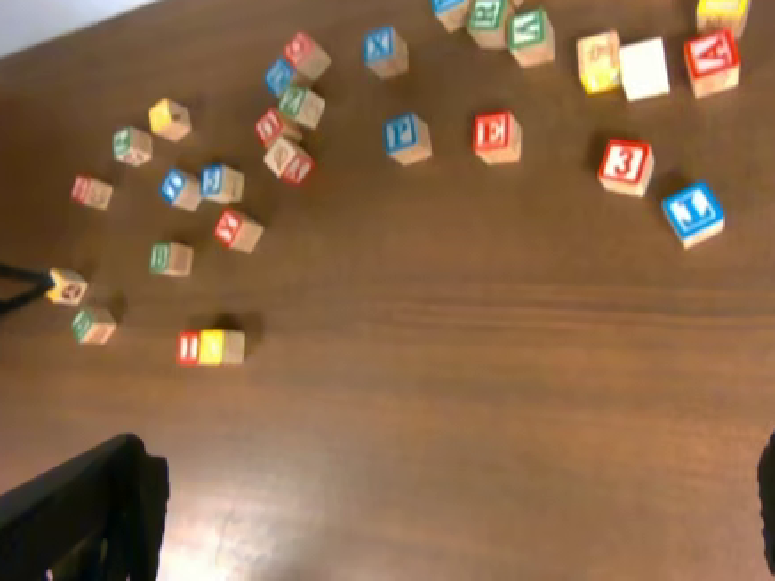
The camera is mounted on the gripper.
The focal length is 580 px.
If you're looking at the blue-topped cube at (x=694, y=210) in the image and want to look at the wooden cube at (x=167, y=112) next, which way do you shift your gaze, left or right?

left

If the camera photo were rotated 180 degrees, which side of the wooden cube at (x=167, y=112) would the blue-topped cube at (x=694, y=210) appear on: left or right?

left

